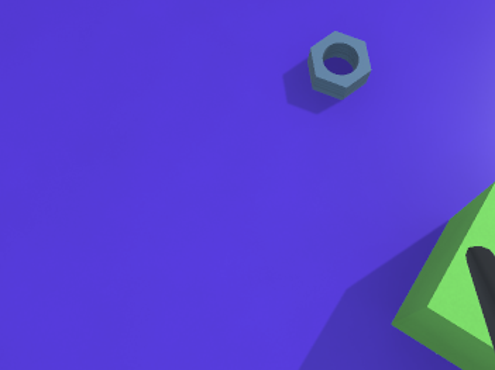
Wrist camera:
distance from the nut seen at [343, 51] to the surface at [78, 243] in cm? Number only.
11.3
Is the nut seen at [343, 51] less than 33 cm away from where the picture was taken?
yes
Could you estimate how far the surface at [415, 168] is from the camera in cm? Number only.
22.6
